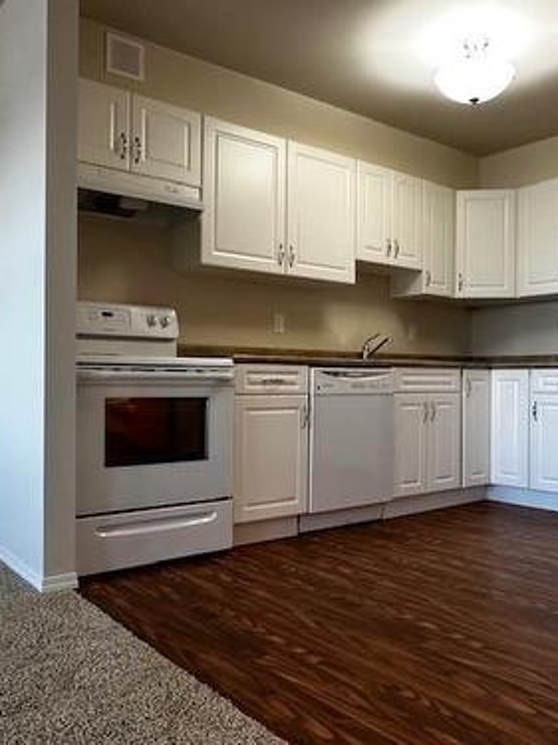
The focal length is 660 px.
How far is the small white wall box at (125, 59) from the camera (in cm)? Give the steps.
Opposite edges: (106, 32), (143, 80)
Physical span ≈ 30.2 cm
Apparent span = √((143 − 106)² + (80 − 32)²) = 61 px
Distance from the camera = focal length × physical span ÷ apparent span = 660 × 30.2 ÷ 61 = 326.8 cm
